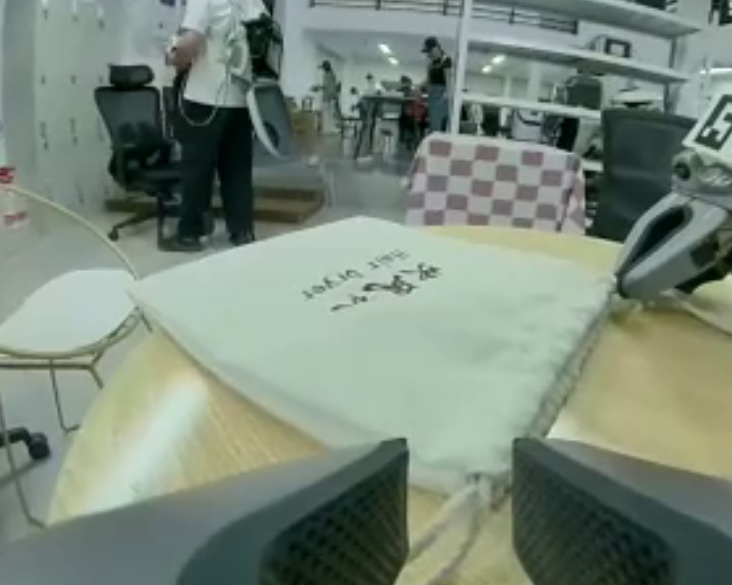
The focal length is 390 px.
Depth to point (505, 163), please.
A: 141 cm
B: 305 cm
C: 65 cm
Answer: A
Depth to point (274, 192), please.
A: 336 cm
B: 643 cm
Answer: A
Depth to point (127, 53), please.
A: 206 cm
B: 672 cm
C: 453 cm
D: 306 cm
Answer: D
